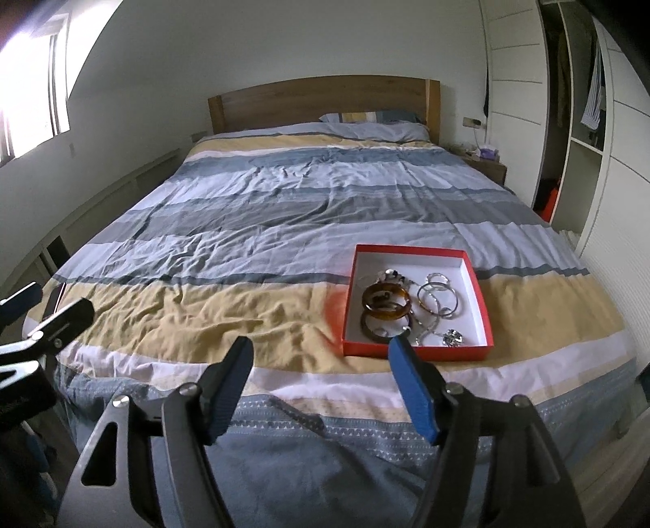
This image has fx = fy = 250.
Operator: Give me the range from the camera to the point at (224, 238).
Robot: 561mm
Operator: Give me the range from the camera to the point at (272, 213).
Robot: 641mm
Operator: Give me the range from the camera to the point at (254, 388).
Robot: 267mm
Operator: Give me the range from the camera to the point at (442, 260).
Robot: 419mm
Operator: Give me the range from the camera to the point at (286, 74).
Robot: 1454mm
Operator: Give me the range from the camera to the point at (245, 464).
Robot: 176mm
